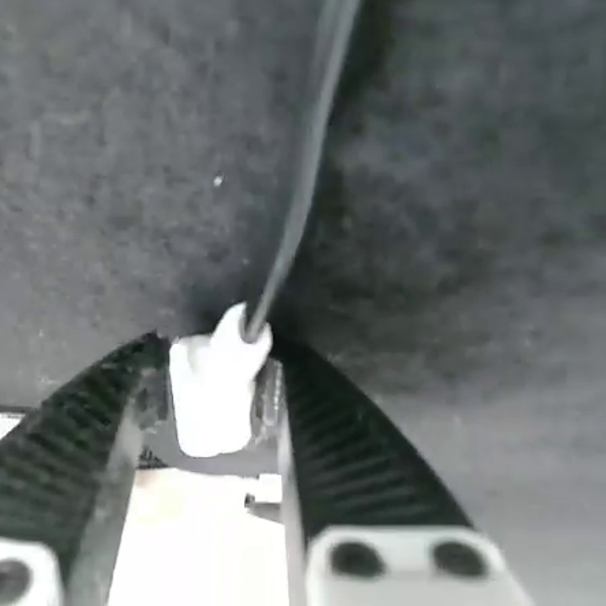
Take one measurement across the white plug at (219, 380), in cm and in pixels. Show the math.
Actual size: about 1.7 cm
Opposite edges: (171, 380), (254, 380)
Size in pixels = 254 - 171 = 83 px
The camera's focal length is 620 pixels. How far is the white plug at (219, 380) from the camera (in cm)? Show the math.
Distance from the camera = focal length * actual size / size in pixels = 620 * 1.7 / 83 = 12.7 cm
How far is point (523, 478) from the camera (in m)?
0.177
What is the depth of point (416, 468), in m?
0.092
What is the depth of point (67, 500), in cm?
8.7
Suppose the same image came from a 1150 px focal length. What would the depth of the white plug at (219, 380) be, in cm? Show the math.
Distance from the camera = focal length * actual size / size in pixels = 1150 * 1.7 / 83 = 23.6 cm
